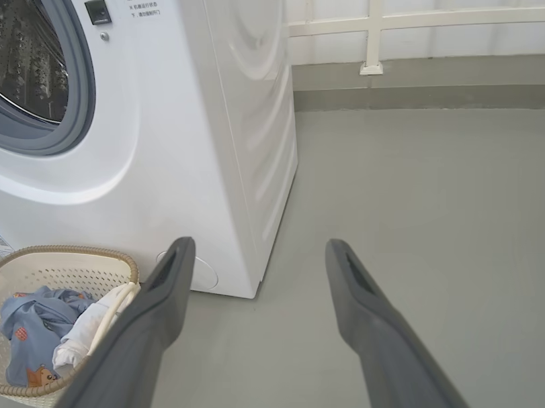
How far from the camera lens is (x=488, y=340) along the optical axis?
1.534 feet

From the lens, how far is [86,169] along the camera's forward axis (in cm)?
44.2

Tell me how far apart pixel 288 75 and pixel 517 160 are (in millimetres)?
546

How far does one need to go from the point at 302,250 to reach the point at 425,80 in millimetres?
689

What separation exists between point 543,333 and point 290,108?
546 millimetres

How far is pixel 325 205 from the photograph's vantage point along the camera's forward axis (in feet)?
2.37

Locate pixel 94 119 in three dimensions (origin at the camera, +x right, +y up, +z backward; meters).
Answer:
(-0.216, 0.102, -0.386)

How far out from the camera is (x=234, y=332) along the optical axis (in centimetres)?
51.9

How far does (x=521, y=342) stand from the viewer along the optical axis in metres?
0.46

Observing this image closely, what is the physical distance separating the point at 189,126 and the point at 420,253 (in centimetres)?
45.7

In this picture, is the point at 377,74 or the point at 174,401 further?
the point at 377,74

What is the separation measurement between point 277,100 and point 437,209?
0.38m

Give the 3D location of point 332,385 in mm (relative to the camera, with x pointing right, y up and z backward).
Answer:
(79, -237, -444)

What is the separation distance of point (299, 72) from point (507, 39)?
0.64 metres

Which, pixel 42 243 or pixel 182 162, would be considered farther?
pixel 42 243

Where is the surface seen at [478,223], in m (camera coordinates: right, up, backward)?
(0.377, -0.036, -0.632)

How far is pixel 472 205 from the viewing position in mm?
669

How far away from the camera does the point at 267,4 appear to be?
47.4cm

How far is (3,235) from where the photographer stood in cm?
59.5

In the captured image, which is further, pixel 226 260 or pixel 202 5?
pixel 226 260

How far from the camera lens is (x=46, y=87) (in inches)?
21.20

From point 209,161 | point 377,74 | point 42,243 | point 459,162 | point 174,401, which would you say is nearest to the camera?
point 209,161

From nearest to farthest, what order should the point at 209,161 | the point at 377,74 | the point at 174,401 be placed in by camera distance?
the point at 209,161 < the point at 174,401 < the point at 377,74
